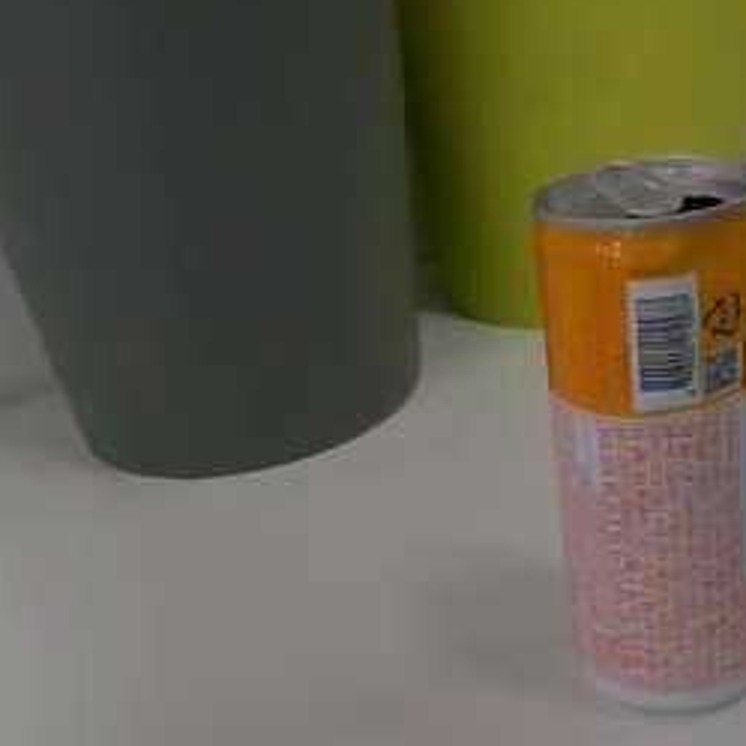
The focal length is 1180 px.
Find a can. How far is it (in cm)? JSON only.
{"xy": [660, 435], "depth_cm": 26.5}
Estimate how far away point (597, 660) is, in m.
0.306
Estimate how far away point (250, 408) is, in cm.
45.9
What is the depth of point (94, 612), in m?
0.394
